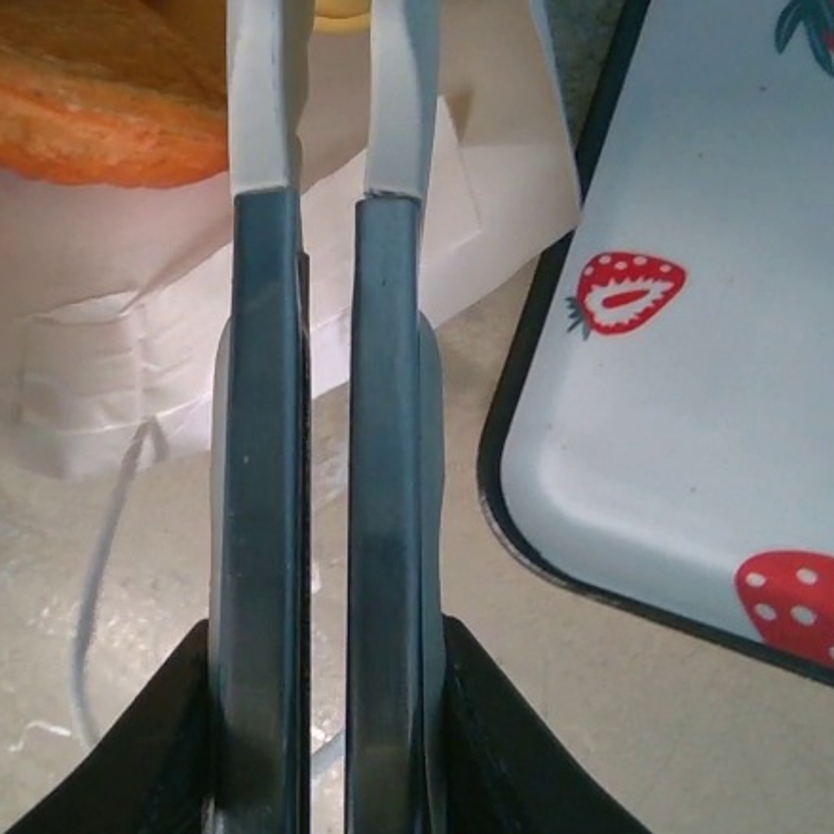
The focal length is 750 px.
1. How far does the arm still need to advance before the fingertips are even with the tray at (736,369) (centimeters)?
17.1
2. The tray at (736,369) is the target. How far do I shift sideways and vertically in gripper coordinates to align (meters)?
right 0.145 and down 0.039
